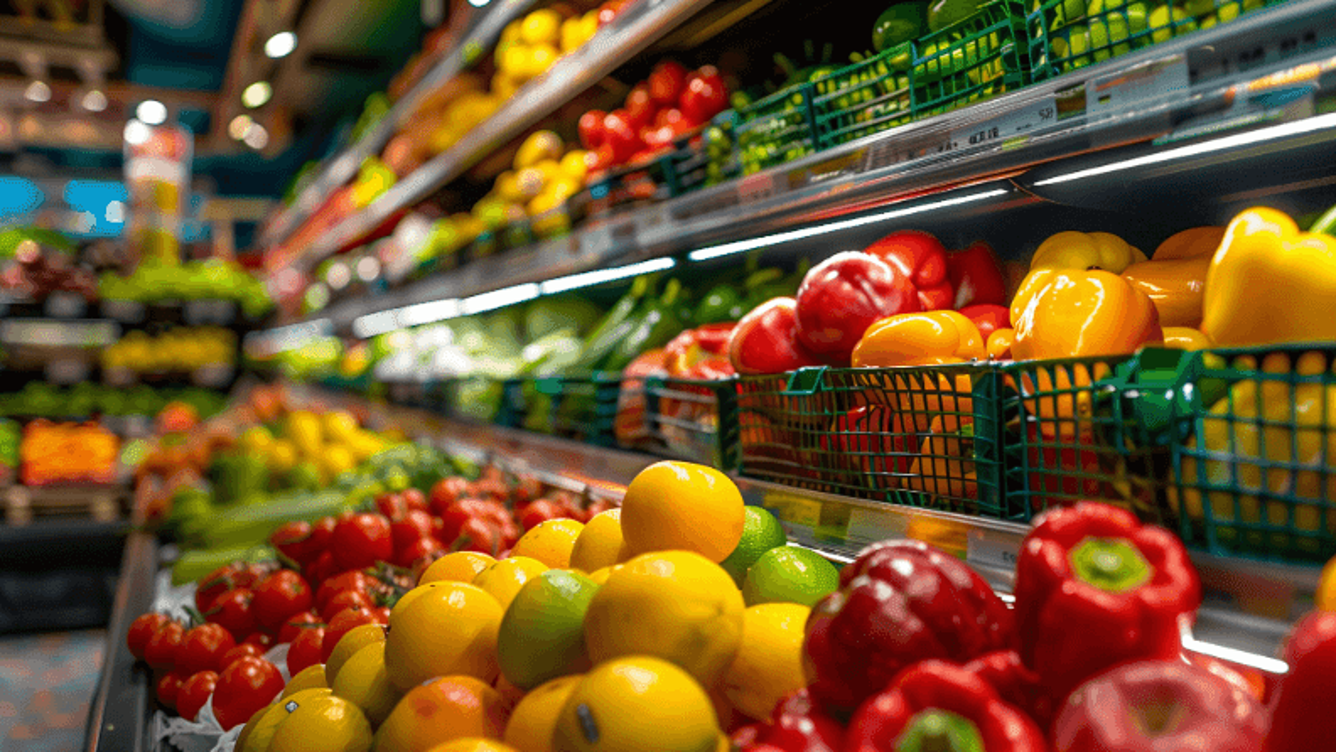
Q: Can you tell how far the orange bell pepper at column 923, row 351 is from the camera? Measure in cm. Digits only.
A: 63.7
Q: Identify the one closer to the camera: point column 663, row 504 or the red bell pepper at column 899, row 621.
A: red bell pepper at column 899, row 621
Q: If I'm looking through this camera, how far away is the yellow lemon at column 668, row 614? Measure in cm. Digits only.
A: 47.6
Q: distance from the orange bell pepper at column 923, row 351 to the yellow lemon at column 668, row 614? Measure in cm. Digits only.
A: 25.4
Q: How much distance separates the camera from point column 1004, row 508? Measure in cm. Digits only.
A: 53.8
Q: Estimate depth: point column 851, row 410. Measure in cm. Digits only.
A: 64.4
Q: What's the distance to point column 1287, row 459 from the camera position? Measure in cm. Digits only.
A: 44.2
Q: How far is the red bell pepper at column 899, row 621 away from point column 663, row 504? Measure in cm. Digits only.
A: 17.5
